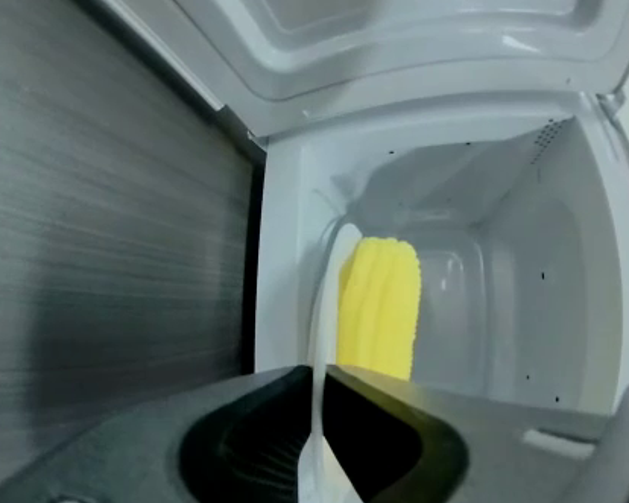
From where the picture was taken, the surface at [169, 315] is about 9.7 cm away.
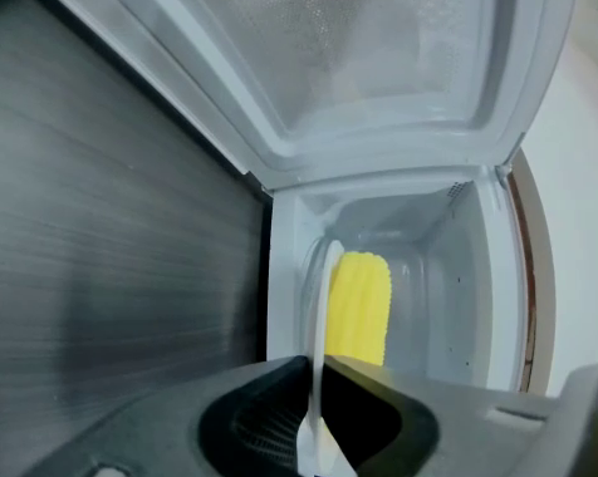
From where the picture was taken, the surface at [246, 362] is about 15.7 cm away.
